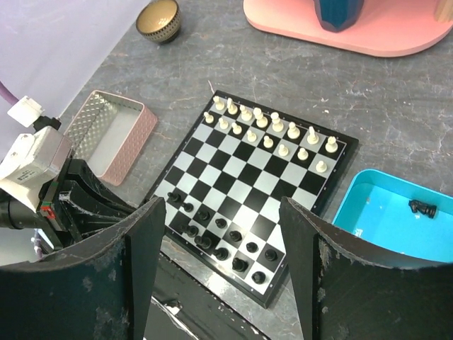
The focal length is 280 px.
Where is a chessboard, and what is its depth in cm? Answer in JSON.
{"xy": [248, 155], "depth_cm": 47.0}
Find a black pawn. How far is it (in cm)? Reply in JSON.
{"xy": [258, 276], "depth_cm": 38.6}
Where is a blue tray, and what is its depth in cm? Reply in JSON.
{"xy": [375, 212], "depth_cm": 38.6}
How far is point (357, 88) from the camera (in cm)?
47.0
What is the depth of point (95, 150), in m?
0.619
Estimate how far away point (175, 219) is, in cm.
46.9
